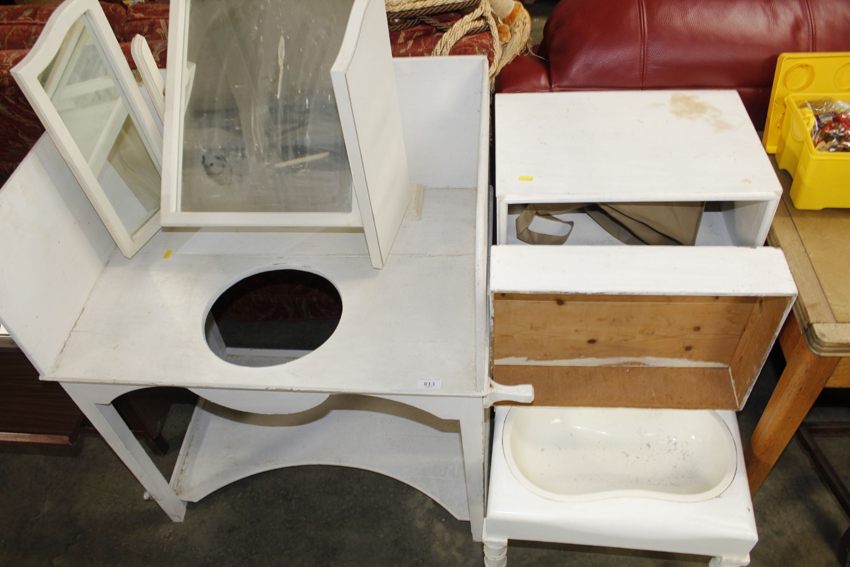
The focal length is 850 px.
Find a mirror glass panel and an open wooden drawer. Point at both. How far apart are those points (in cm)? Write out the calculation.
Mirror glass panel: pixel (102, 126), depth ≈ 158.3 cm
Open wooden drawer: pixel (637, 324), depth ≈ 162.7 cm
Gap across the image ≈ 107.9 cm
Depth gap = 162.7 - 158.3 = 4.4 cm
Straight-line distance = √(gap across the image² + depth gap²) = √(107.9² + 4.4²) = 108.0 cm
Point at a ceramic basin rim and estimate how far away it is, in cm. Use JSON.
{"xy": [622, 491], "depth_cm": 149.8}
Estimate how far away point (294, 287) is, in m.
2.200
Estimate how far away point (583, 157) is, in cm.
157.1
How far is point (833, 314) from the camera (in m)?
1.397
